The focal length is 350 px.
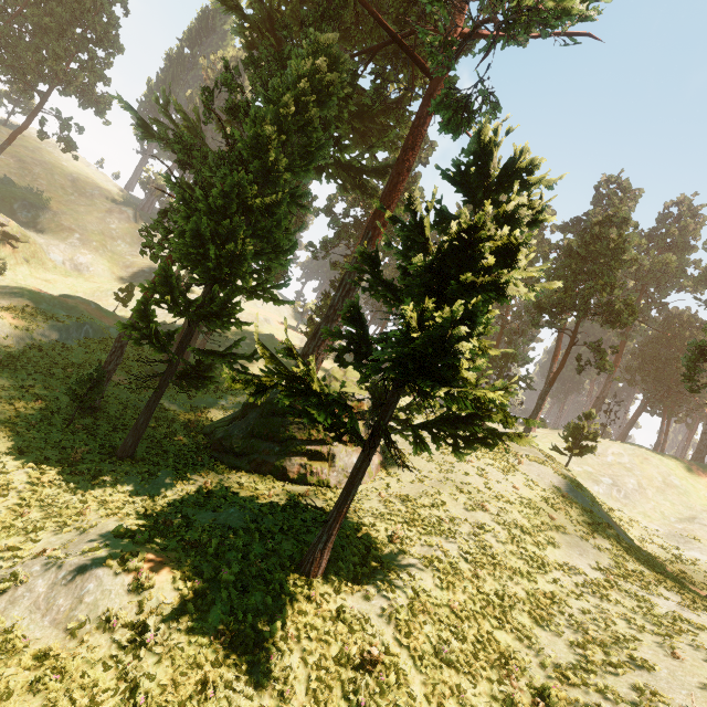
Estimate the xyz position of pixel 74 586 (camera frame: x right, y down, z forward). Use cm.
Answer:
(-725, 604, 919)

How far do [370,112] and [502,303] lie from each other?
27195mm

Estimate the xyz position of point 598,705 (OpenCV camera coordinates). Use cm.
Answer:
(646, 929, 934)

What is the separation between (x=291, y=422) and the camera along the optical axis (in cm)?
1897

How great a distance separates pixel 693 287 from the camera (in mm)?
53500

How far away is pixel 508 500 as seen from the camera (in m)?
19.1

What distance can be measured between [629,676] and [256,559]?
1167cm

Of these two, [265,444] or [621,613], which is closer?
[621,613]

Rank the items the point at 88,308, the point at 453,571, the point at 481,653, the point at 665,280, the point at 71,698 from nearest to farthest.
the point at 71,698 < the point at 481,653 < the point at 453,571 < the point at 88,308 < the point at 665,280

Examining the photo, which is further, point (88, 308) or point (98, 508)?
point (88, 308)

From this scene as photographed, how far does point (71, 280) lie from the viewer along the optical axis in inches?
1916

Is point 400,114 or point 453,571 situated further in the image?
point 400,114

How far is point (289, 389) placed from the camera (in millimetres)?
10328

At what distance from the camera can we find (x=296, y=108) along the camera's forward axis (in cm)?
1827

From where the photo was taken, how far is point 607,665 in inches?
425

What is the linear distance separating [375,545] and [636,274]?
60.3 metres

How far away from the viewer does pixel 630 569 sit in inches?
663

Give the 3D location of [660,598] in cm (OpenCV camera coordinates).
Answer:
(1296, 1034, 1495)

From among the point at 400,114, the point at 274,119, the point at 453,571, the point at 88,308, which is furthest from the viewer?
the point at 88,308

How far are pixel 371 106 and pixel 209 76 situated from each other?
68.6 metres

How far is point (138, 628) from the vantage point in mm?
8797

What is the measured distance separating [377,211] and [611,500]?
31793 millimetres

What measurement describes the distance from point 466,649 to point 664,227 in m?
73.1
